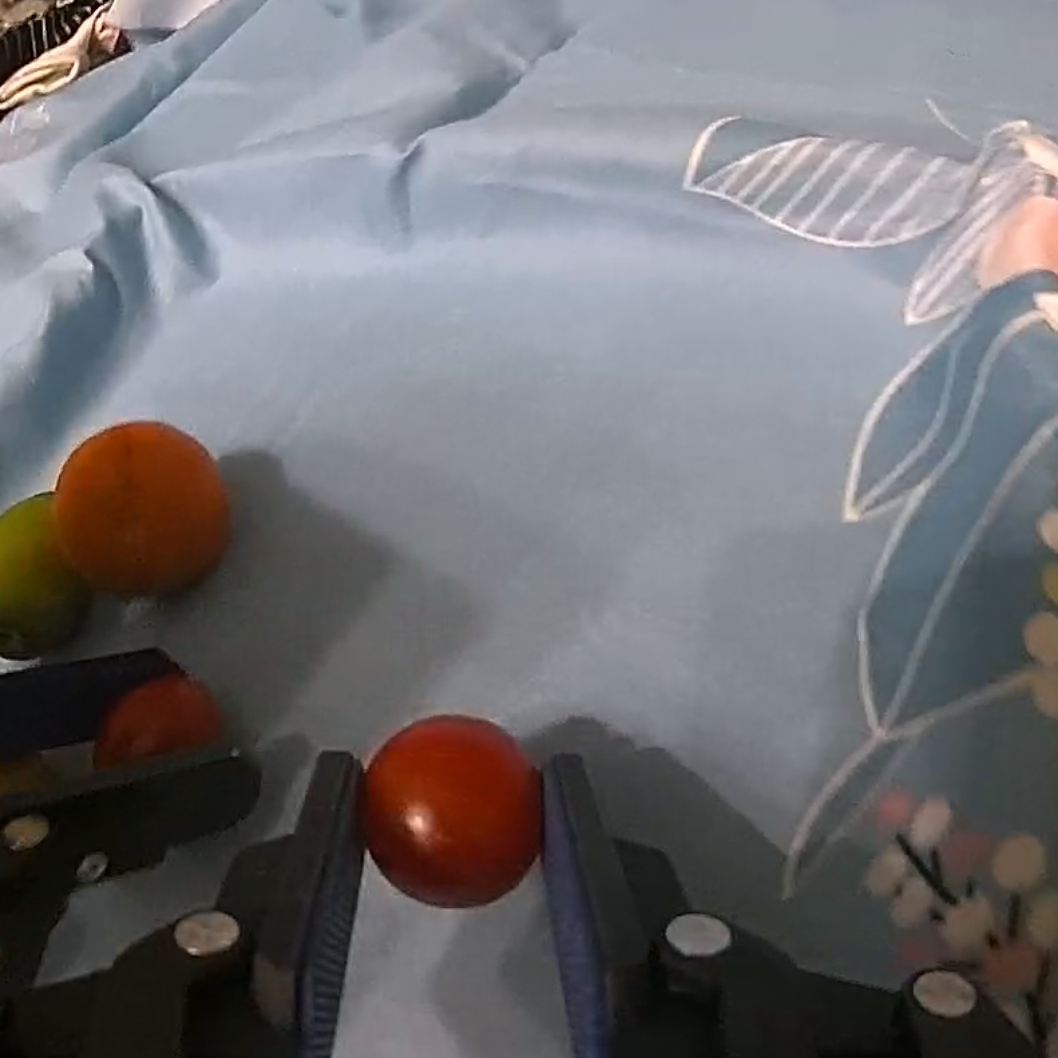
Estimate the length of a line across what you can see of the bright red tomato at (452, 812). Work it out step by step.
Actual span ≈ 2.8 cm
Edges: (452, 716), (452, 906)
Apparent span = 906 - 716 = 190 px
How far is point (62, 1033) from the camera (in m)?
0.065
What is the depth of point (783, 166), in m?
0.177
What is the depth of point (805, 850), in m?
0.121
